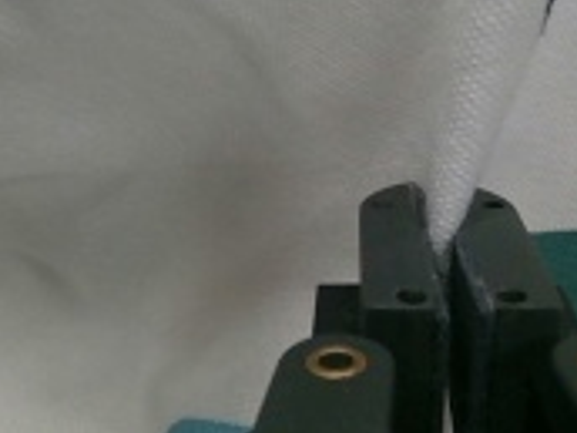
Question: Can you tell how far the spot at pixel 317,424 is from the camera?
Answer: Approximately 6.3 cm

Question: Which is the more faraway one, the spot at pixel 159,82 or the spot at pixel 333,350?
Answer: The spot at pixel 159,82

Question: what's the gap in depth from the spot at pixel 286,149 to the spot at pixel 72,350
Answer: Approximately 3.3 cm

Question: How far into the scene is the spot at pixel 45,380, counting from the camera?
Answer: Approximately 16.9 cm

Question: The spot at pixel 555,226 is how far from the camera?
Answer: Approximately 13.2 cm

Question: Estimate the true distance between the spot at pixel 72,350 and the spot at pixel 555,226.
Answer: Approximately 10.9 cm

